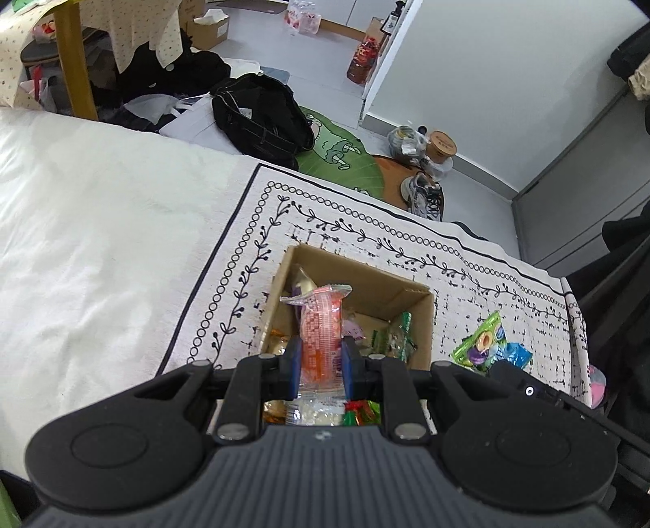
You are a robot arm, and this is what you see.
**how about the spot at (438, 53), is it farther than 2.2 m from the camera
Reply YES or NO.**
NO

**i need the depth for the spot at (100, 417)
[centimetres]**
Roughly 5.2 cm.

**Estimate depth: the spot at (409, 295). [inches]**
12.4 in from the camera.

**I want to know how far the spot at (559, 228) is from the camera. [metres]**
1.038 m.

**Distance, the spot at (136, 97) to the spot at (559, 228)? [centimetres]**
roughly 191.3 cm

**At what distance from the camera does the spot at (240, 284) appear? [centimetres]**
It's roughly 35.3 cm from the lens.

